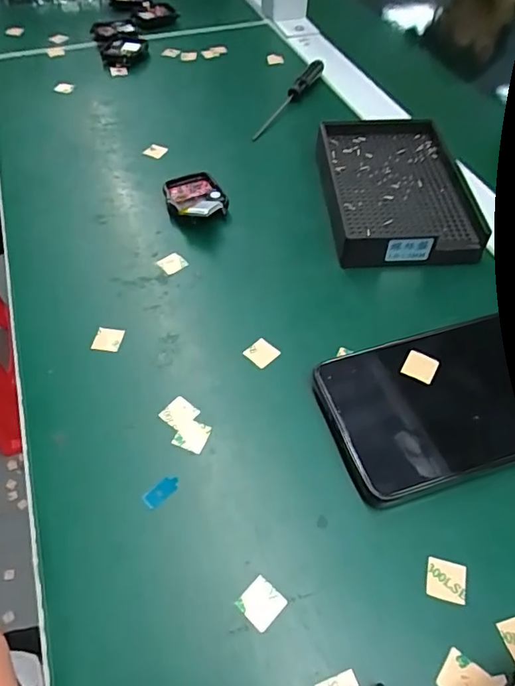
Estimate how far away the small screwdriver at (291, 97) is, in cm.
44.6
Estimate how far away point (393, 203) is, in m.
0.345
